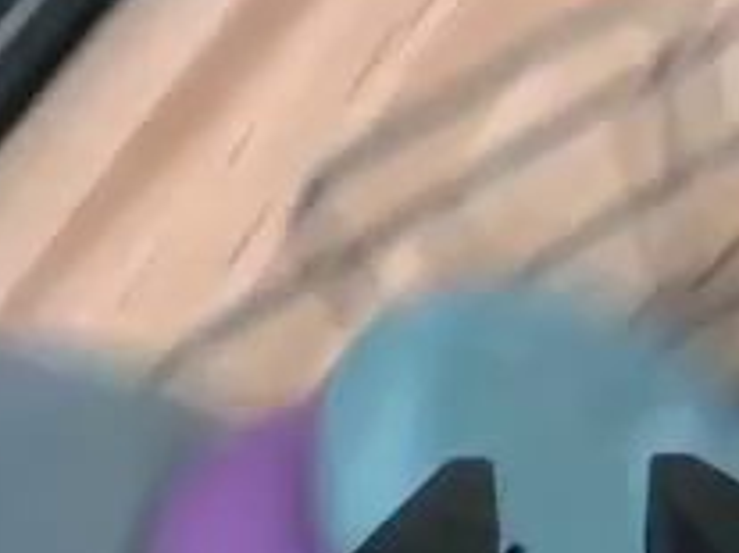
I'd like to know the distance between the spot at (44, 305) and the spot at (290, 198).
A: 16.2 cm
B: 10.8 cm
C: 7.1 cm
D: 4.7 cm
B
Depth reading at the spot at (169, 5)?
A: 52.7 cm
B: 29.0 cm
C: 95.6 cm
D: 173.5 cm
A
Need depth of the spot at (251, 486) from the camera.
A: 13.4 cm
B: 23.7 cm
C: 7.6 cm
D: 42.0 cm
B
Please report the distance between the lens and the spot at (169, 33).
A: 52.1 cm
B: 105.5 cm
A
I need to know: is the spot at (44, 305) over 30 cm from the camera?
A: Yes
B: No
A
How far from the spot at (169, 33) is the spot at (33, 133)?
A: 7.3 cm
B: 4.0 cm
A
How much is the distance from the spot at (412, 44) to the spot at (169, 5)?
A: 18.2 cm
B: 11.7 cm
B
